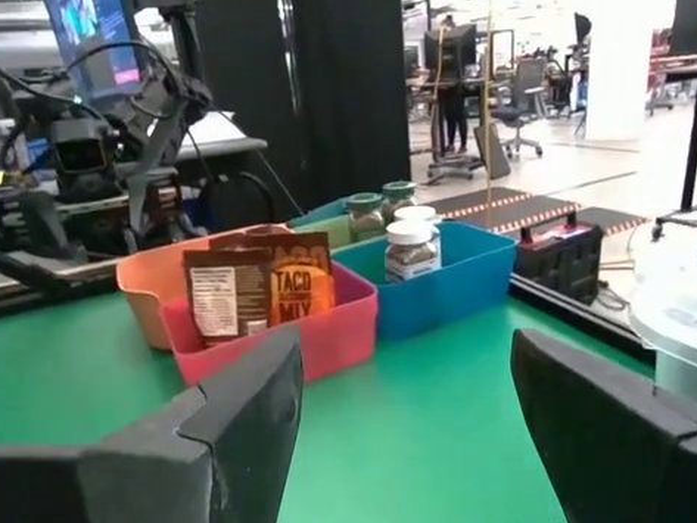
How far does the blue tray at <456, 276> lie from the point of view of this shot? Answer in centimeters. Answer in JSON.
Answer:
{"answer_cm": 48.4}
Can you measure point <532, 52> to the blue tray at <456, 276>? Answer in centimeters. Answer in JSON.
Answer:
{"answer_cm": 587.1}
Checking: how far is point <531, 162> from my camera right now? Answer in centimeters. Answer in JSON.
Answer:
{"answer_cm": 515.1}
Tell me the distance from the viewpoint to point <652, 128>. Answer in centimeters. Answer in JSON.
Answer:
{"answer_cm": 515.2}
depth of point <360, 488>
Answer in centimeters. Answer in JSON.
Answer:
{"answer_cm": 31.2}
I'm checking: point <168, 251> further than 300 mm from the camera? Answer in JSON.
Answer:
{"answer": true}
